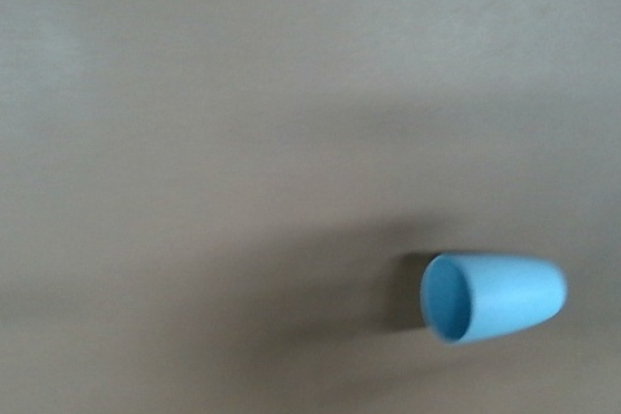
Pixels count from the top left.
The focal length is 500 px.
How long is the cup in actual size? (in cm) Round it. Number only. -> 13
I'd like the distance from the camera to the cup. (in cm) Round it. Number only. -> 40
